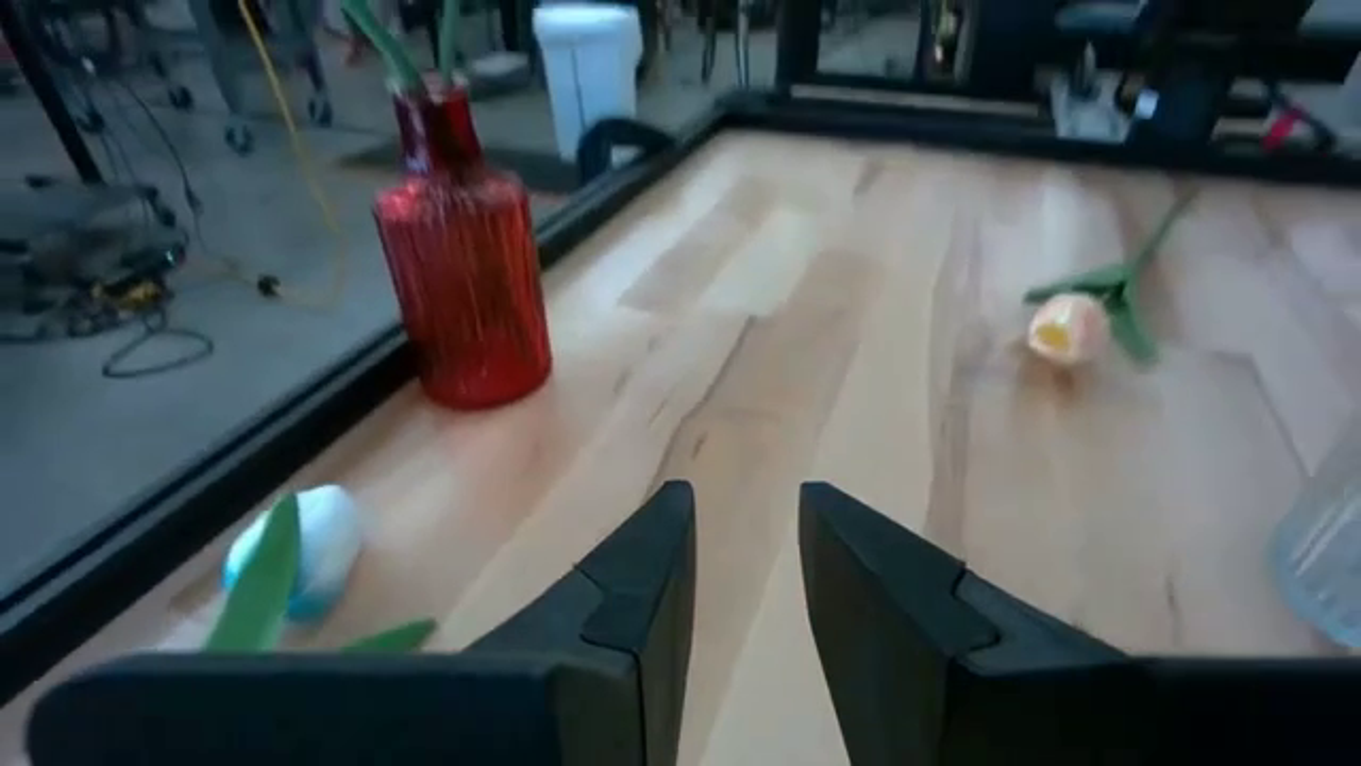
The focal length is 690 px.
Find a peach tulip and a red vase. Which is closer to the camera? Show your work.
Peach tulip: pixel (1062, 328), depth ≈ 29.6 cm
Red vase: pixel (460, 264), depth ≈ 26.0 cm
Comparison: 26.0 < 29.6
Answer: red vase
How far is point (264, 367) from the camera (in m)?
1.782
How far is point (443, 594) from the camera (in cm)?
21.9
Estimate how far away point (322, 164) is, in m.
3.039
